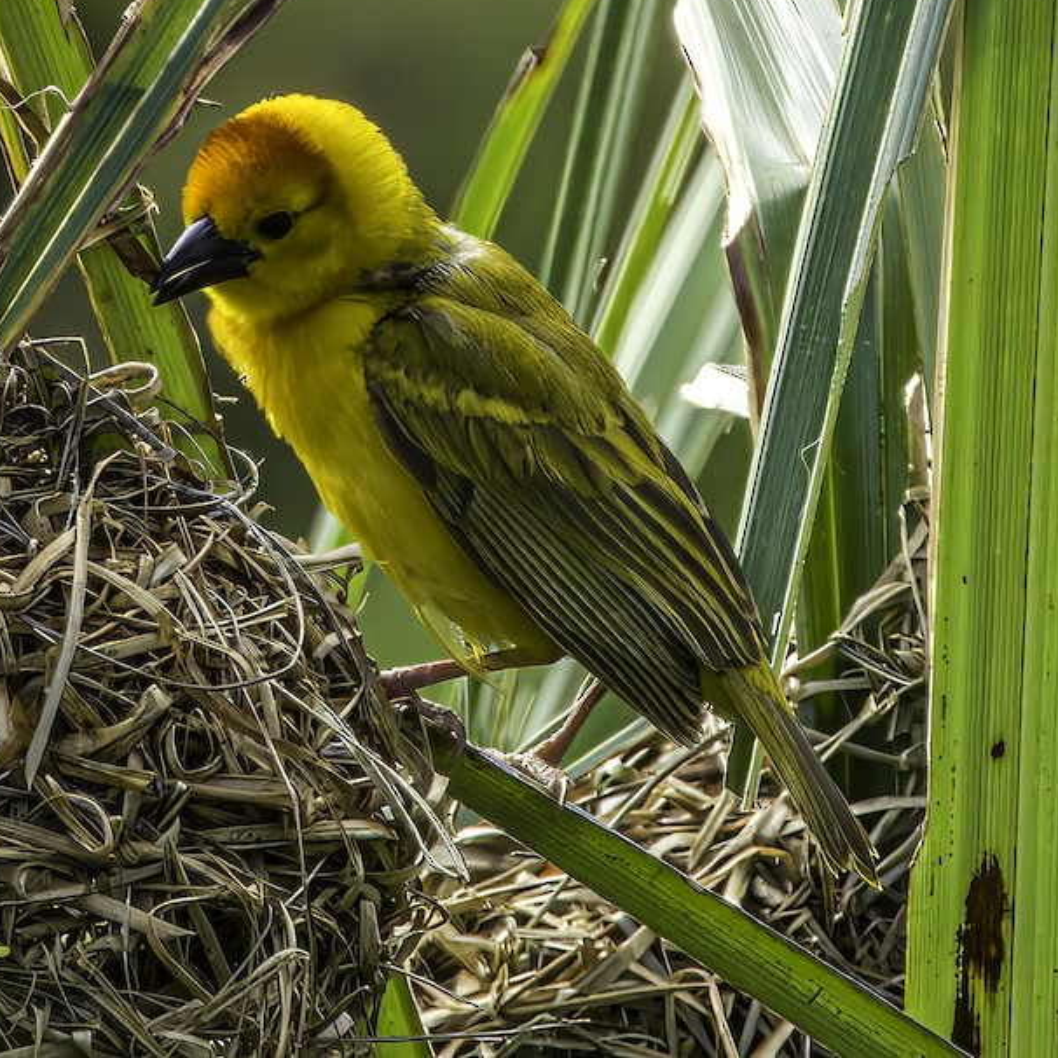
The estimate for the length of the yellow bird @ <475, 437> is 12.8 cm.
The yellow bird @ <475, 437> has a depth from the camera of 41.5 cm.
